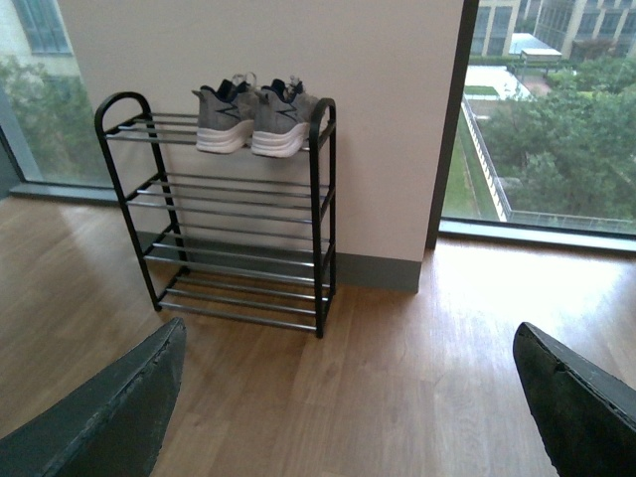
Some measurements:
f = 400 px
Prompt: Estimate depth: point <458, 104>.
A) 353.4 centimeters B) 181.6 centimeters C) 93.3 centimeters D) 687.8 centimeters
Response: C

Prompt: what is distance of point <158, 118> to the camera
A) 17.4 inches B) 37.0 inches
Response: B

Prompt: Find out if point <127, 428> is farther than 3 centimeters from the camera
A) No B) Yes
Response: B

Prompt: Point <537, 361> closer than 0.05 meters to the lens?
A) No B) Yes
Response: A

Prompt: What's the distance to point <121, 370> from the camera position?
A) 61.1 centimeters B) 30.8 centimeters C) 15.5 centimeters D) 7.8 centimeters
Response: D

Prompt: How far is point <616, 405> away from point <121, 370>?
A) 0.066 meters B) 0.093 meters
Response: B

